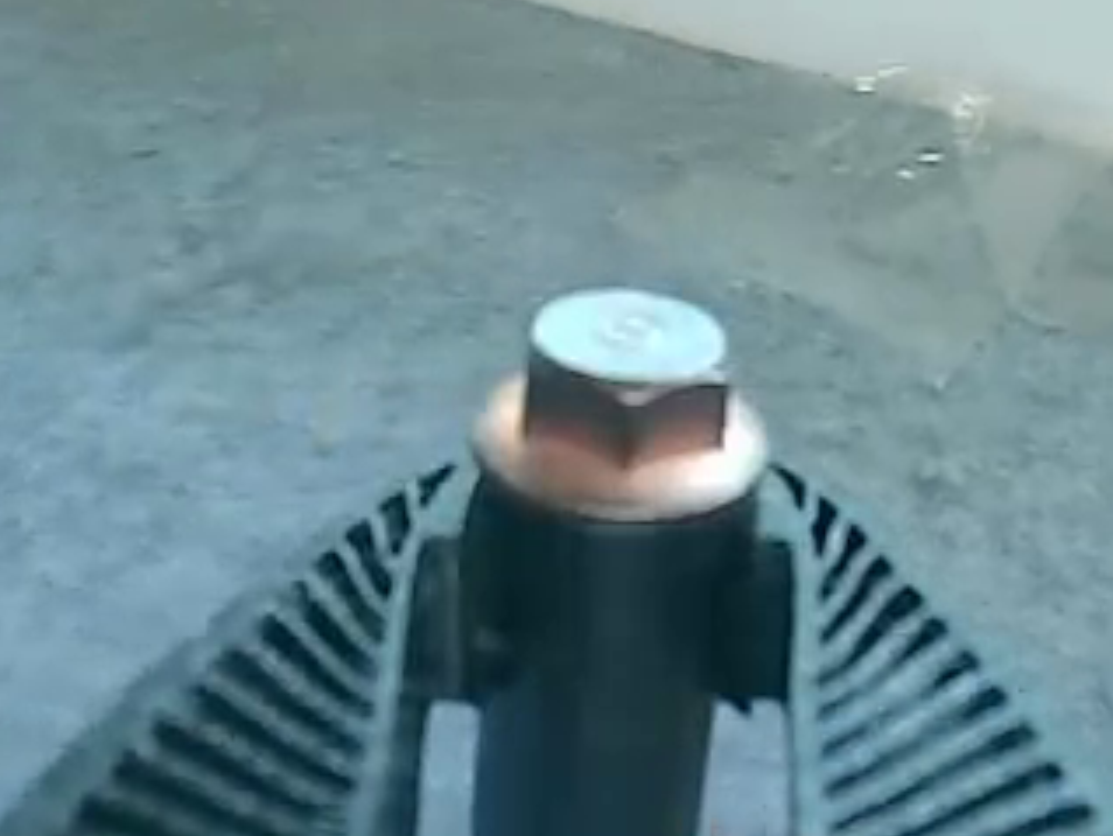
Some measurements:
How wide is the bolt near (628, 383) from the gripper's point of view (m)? 0.014 m.
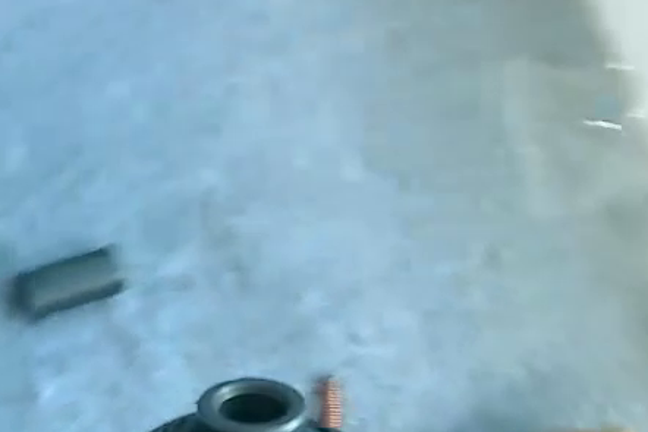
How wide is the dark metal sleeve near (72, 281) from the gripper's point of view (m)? 0.017 m.
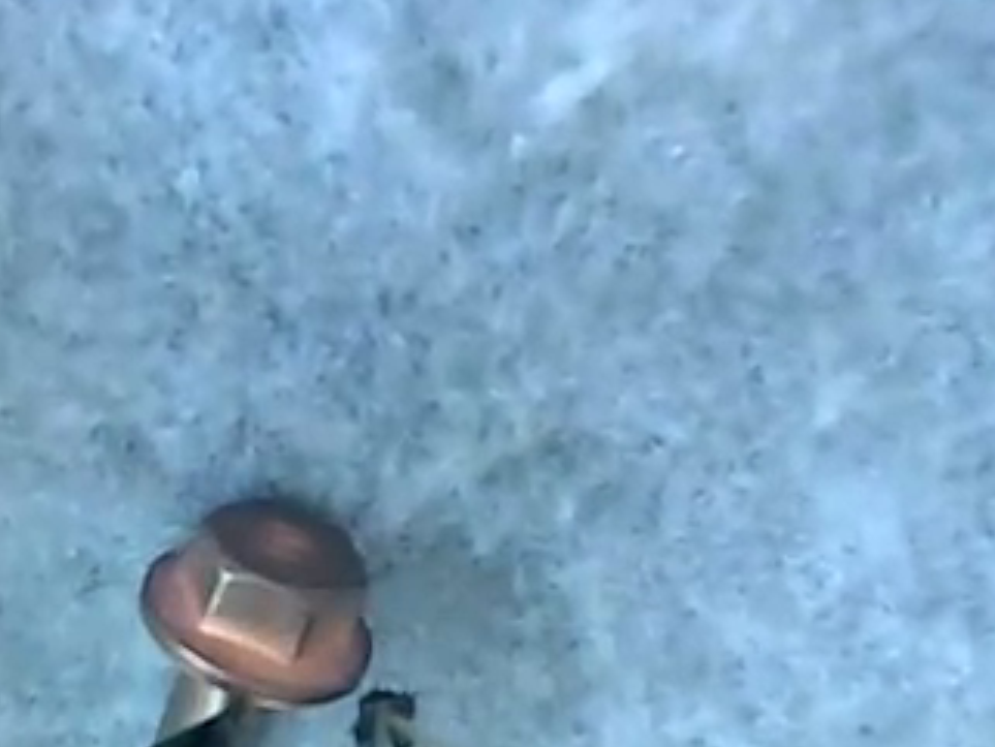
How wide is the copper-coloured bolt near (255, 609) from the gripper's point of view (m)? 0.019 m.
